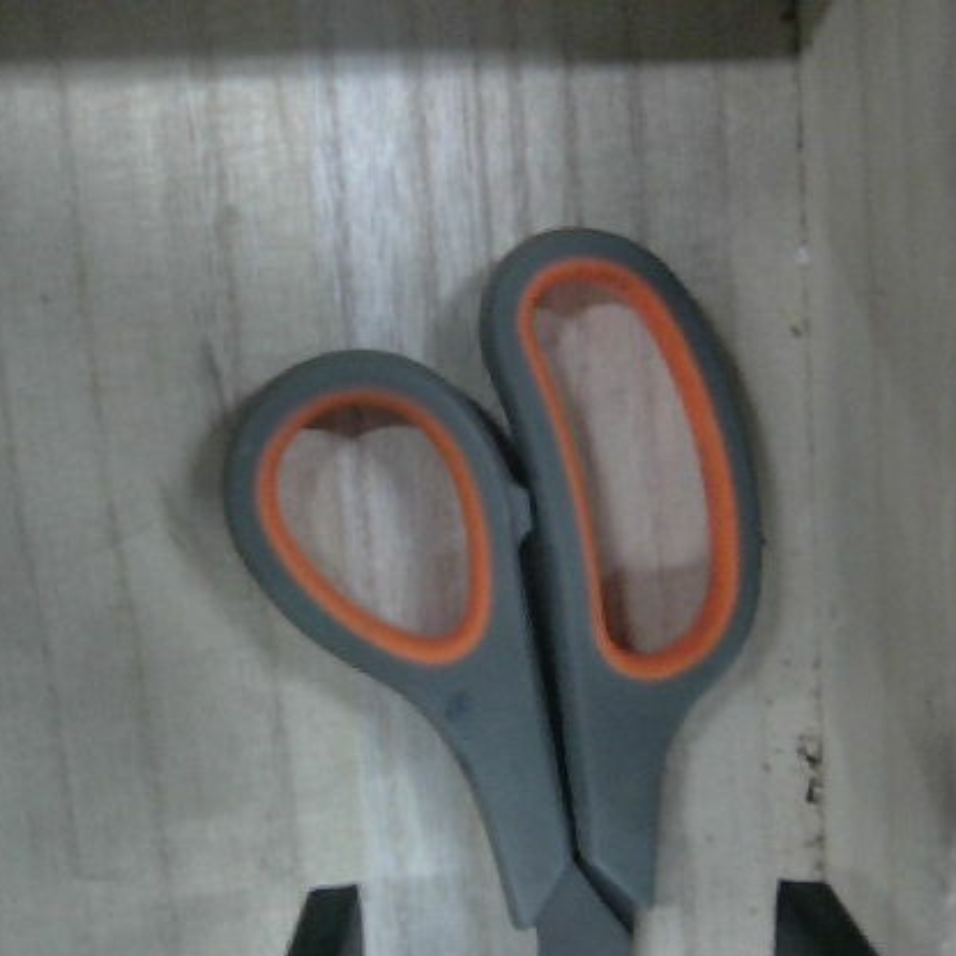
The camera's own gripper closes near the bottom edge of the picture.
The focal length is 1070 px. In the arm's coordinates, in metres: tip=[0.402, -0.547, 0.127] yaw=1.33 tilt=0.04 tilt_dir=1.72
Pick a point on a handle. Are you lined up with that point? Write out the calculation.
Handle: pixel (623, 696)
Where the gripper would land: (562, 926)
Gap right in the picture ≈ 0.009 m
Gap up in the picture ≈ 0.037 m
Picture right, in the arm's axes = (cos(yaw), sin(yaw)) = (cos(1.33), sin(1.33)) = (0.238, 0.971)
Picture up, in the arm's axes = (-sin(yaw), cos(yaw)) = (-0.971, 0.238)
Move = gap right × picture right + gap up × picture up = 0.009 × (0.238, 0.971) + 0.037 × (-0.971, 0.238) = (-0.034, 0.018) m
Target = tip + move = (0.402, -0.547) + (-0.034, 0.018) = (0.368, -0.529) m
Distance to move = √((-0.034)² + 0.018²) = 0.038 m
Lined up (within 0.02 m)? 0.038 ≥ 0.02, so no
